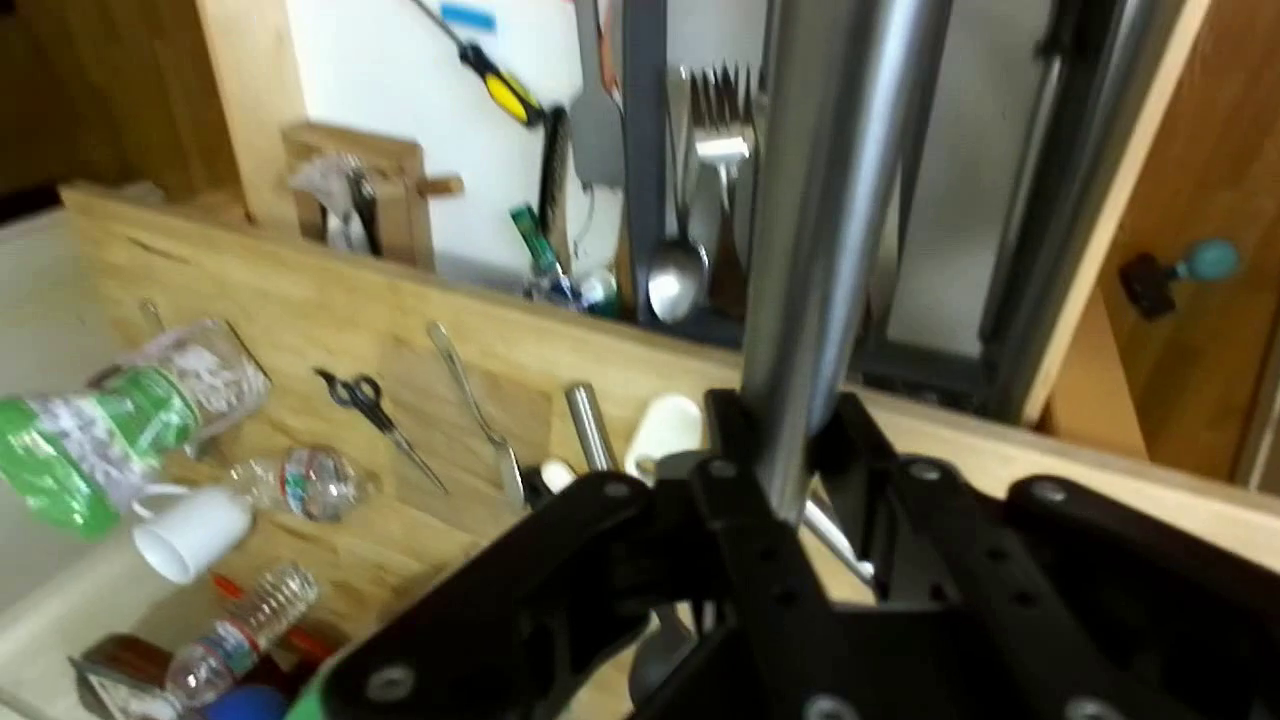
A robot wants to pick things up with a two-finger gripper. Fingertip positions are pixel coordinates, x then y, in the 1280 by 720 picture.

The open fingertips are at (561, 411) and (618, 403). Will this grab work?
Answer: Yes

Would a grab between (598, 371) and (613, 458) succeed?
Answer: No

